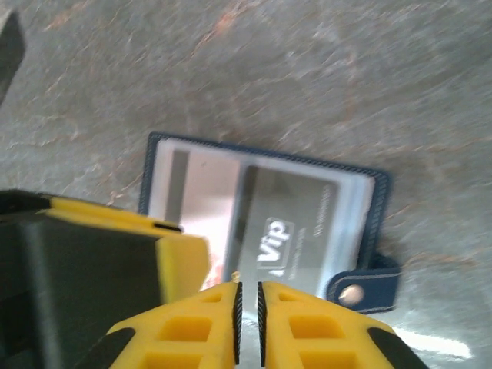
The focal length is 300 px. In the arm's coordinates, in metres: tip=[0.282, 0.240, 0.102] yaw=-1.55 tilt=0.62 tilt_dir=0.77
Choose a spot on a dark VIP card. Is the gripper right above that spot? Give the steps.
Dark VIP card: pixel (287, 209)
Where the gripper would land: (314, 243)
Gap right in the image ≈ -0.017 m
Gap up in the image ≈ 0.018 m
Image right, in the arm's axes = (cos(yaw), sin(yaw)) = (cos(-1.55), sin(-1.55)) = (0.021, -1.000)
Image up, in the arm's axes = (-sin(yaw), cos(yaw)) = (1.000, 0.021)
Move = gap right × image right + gap up × image up = -0.017 × (0.021, -1.000) + 0.018 × (1.000, 0.021) = (0.018, 0.017) m
New position = tip + move = (0.282, 0.240) + (0.018, 0.017) = (0.300, 0.257) m
Length of the move = √(0.018² + 0.017²) = 0.025 m
Lined up (within 0.02 m)? 0.025 ≥ 0.02, so no
